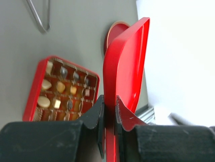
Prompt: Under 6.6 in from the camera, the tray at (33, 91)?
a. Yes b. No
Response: b

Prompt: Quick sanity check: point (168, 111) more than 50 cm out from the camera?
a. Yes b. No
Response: a

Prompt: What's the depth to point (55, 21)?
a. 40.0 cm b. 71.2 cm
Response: a

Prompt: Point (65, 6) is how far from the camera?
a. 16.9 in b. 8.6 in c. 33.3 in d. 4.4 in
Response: a

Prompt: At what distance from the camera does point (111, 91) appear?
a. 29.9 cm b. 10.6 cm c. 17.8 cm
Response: b

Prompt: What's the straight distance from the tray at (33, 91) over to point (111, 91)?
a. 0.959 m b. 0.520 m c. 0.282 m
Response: c

